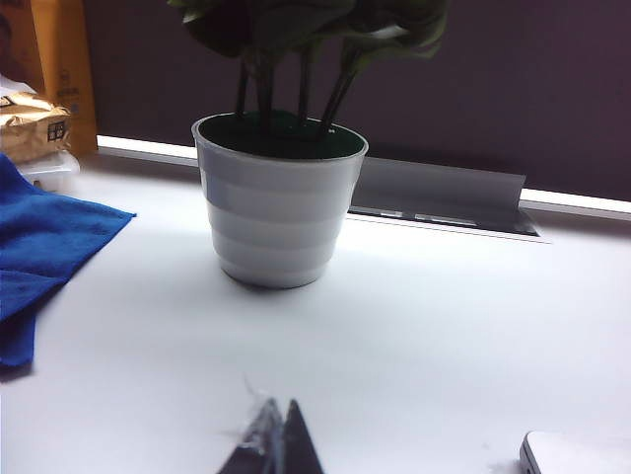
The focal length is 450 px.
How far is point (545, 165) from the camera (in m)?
0.693
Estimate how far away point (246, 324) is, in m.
0.365
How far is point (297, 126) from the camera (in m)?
0.444
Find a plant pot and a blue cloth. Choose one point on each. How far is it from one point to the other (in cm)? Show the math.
Plant pot: at (277, 211), depth ≈ 36.7 cm
Blue cloth: at (51, 232), depth ≈ 45.4 cm
Offset in the image plane ≈ 23.7 cm
Depth offset = 45.4 - 36.7 = 8.7 cm
Total distance = √(offset in the image plane² + depth offset²) = √(23.7² + 8.7²) = 25.2 cm
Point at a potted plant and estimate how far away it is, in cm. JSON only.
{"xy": [279, 168], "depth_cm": 34.4}
